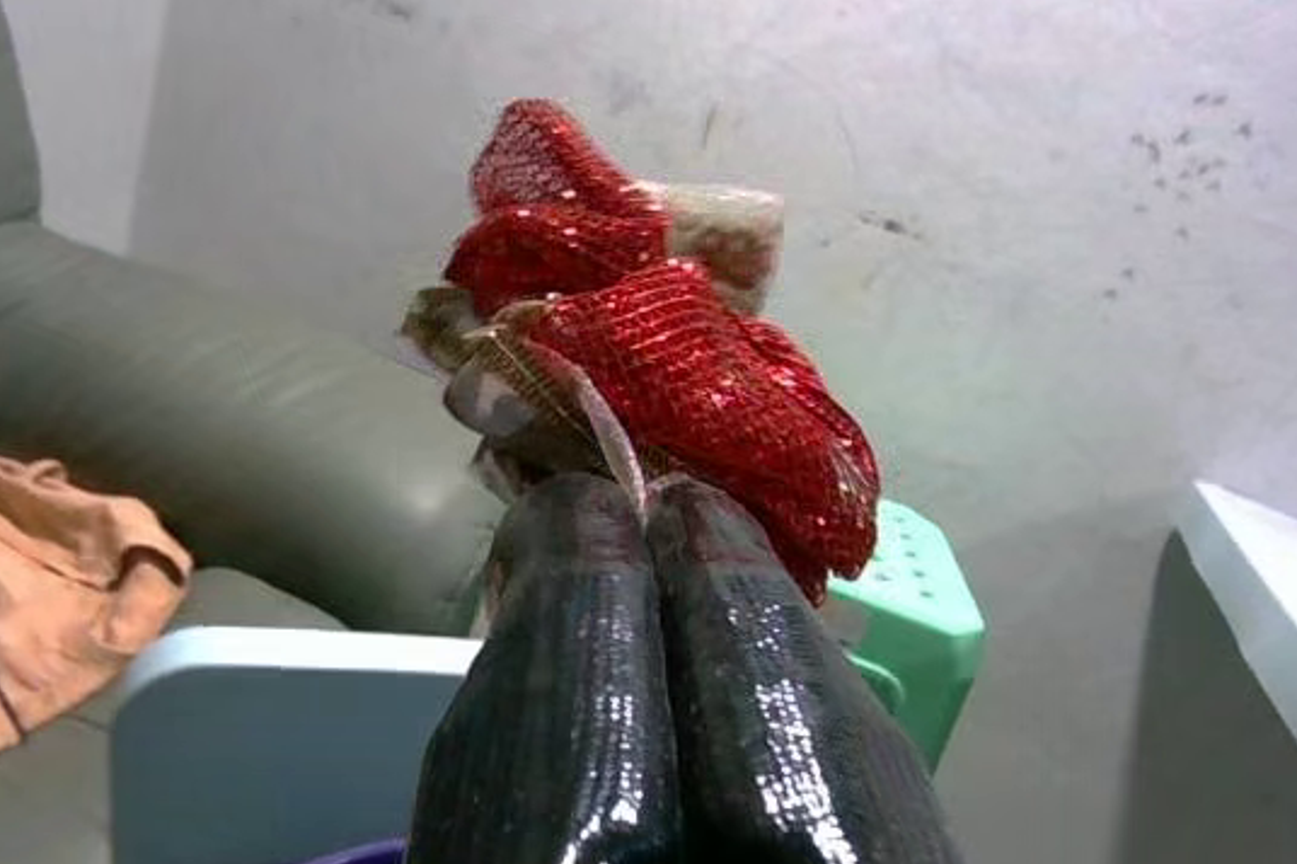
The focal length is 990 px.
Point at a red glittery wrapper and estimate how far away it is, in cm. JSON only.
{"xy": [710, 386], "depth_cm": 10.9}
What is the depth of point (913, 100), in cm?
97.4
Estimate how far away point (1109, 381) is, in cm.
94.9
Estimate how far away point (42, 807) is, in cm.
53.8
